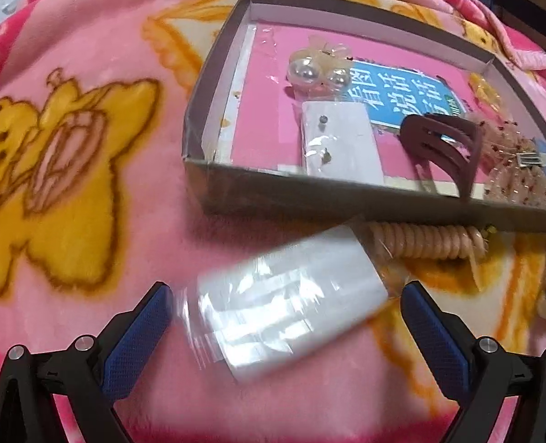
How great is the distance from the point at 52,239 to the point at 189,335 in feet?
0.295

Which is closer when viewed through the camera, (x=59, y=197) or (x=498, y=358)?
(x=498, y=358)

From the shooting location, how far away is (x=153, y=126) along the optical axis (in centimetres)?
15.8

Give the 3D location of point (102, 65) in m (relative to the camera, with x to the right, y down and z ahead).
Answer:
(-0.152, -0.134, 0.184)

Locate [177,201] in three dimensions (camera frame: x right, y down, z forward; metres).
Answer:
(-0.048, -0.010, 0.136)

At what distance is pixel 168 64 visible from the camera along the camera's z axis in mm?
184

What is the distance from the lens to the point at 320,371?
10.5 cm

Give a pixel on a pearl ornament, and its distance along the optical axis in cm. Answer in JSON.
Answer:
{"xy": [318, 72], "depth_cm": 16.1}

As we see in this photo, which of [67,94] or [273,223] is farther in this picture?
[67,94]

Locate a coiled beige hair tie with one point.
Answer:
(427, 240)

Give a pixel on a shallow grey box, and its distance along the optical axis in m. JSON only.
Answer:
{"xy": [213, 102], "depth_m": 0.141}

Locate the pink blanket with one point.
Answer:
(58, 70)

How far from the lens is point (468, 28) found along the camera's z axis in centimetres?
29.9

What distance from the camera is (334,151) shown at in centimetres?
13.9

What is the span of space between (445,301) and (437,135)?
9.2 cm

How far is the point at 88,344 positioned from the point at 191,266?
0.202 feet

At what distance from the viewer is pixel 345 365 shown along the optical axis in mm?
107

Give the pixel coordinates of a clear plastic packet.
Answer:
(286, 306)

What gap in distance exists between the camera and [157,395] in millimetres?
92

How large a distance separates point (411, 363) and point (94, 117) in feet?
0.789

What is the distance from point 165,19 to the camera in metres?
0.221

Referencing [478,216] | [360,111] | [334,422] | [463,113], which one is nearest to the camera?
[334,422]
